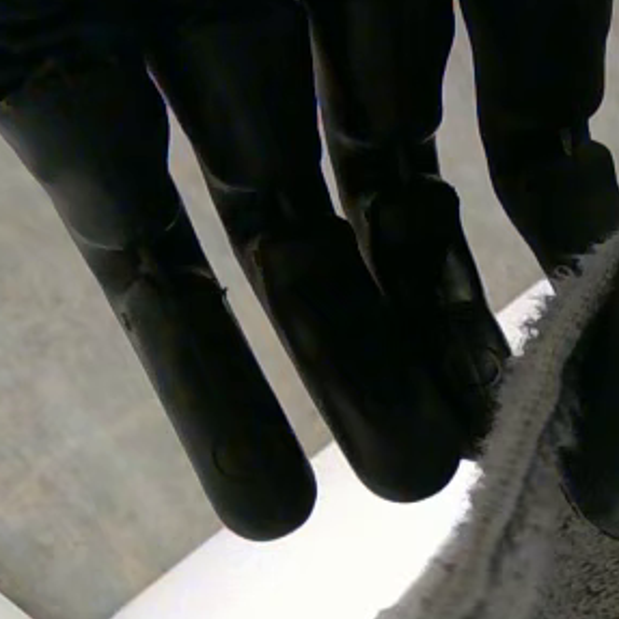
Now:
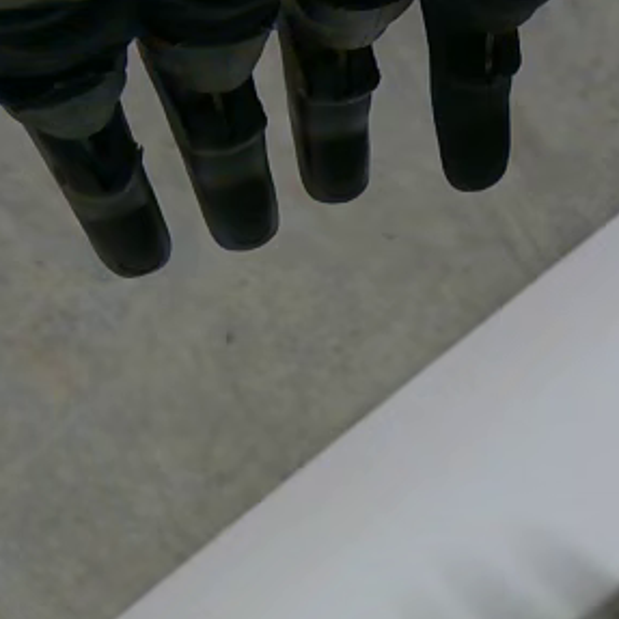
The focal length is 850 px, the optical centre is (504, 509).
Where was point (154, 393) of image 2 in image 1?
[263, 343]
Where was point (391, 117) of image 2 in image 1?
[459, 117]
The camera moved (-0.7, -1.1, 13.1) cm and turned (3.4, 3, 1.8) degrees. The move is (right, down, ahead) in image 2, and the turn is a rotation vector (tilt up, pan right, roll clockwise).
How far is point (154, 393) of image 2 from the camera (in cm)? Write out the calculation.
In image 1: (263, 343)
Lens distortion: small
Without the rotation = (263, 343) rotated by (-3.4, -3, -1.8) degrees = (212, 401)
Disparity in x = 212 - 154 = 58 px
Pixels from centre = 212 - 504 = -292 px
Depth = (focal length * move right - pixels from centre * move ahead) / disparity = (850 * (-0.7) - (-292) * 13.1) / 58 = (-595 - (-3825.2)) / 58 = 3230.2 / 58 = 55.7 cm
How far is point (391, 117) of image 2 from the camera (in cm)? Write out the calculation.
In image 1: (459, 117)
Lens distortion: small
Without the rotation = (459, 117) rotated by (-3.4, -3, -1.8) degrees = (405, 177)
Disparity in y = 177 - 117 = 60 px
Pixels from centre = 177 - 509 = -332 px
Depth = (focal length * move down - pixels from centre * move ahead) / disparity = (850 * (-1.1) - (-332) * 13.1) / 60 = (-935 - (-4349.2)) / 60 = 3414.2 / 60 = 56.9 cm
